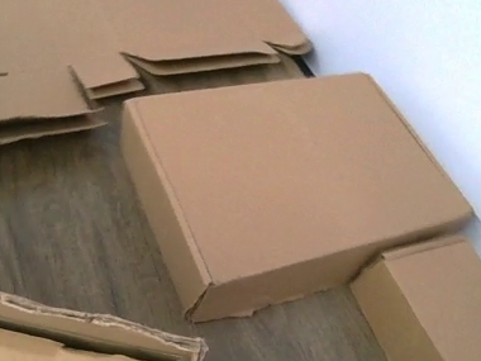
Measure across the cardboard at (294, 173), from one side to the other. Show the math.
Physical size ≈ 19.6 cm
Opposite edges: (265, 82), (330, 286)
Apparent size = √((330 − 265)² + (286 − 82)²) = 214 px
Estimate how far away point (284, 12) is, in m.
0.629
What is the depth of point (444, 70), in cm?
44.9
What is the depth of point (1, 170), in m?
0.428
